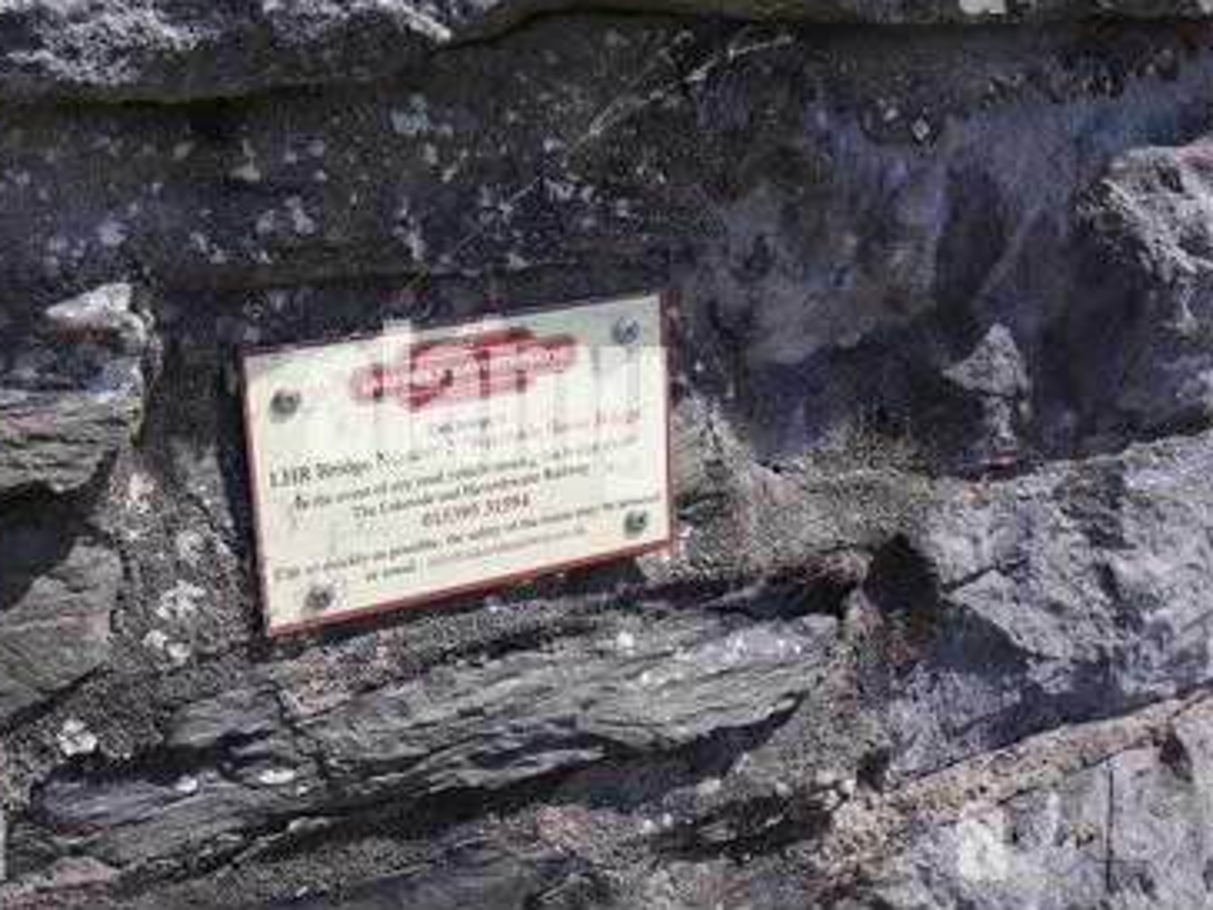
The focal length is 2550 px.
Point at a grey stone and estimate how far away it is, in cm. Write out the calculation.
Position in the image: (451, 735)
Opposite edges: (38, 841), (824, 641)
Size in the image = sqrt((824 - 38)^2 + (841 - 641)^2) = 811 px
Real size ≈ 42.0 cm
Depth = focal length * real size / size in the image = 2550 * 42.0 / 811 = 132.1 cm
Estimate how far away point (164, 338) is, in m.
1.20
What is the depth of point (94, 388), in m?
1.17
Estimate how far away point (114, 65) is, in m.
1.12
